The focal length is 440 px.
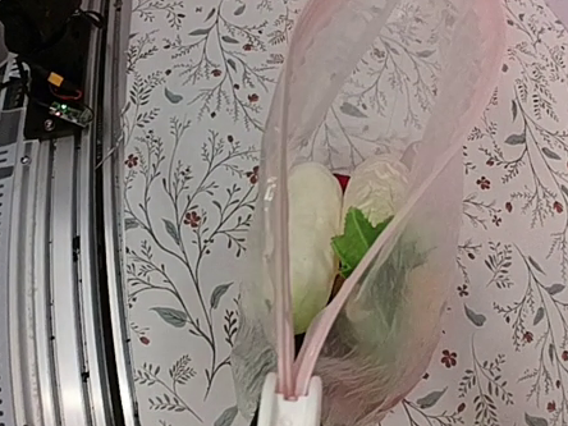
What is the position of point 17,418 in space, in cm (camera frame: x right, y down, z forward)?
(-23.4, 18.6, 30.8)

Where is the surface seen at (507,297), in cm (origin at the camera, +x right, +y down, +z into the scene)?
(22.4, 8.7, 39.5)

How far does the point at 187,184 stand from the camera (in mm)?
419

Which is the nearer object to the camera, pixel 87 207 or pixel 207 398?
pixel 207 398

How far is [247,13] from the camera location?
1.743 ft

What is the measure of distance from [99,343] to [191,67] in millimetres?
321

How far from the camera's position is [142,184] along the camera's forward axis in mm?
415

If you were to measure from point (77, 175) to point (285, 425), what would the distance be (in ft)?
1.322

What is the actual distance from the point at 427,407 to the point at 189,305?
0.229 metres

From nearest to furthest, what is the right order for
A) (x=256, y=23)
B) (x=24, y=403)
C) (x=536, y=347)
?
(x=24, y=403) < (x=536, y=347) < (x=256, y=23)

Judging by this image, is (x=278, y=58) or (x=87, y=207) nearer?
(x=87, y=207)

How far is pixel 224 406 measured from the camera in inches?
13.27

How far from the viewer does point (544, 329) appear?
1.255 feet

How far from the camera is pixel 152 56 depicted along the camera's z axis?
487mm

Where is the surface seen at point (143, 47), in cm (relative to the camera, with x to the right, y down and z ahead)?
(-17.4, -20.2, 49.3)

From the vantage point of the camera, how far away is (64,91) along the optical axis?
0.421 meters

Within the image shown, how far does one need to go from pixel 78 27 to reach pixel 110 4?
0.253ft

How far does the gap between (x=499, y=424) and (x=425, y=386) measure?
8.7 centimetres

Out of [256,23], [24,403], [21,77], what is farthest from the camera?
[256,23]

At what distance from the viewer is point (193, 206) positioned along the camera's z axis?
41.0cm

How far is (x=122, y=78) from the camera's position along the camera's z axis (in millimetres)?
470

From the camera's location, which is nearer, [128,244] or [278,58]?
[128,244]

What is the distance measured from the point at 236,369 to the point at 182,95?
0.296 m
